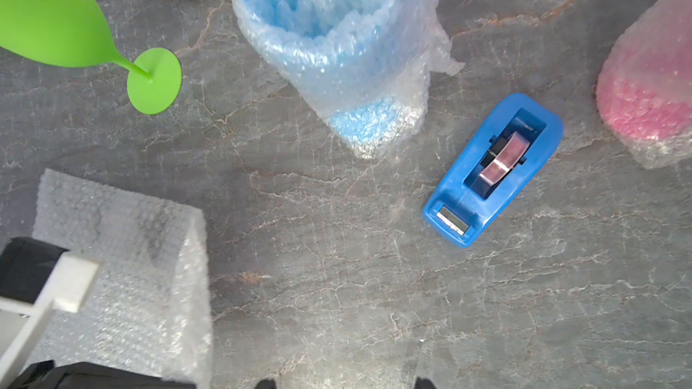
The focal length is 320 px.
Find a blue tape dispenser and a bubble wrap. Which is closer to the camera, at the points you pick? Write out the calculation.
Blue tape dispenser: at (515, 141), depth ≈ 23.9 cm
Bubble wrap: at (334, 2), depth ≈ 18.7 cm
Depths: 18.7 < 23.9
Closer: bubble wrap
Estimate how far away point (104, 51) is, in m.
0.30
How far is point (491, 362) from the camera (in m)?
0.28
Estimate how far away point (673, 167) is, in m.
0.27
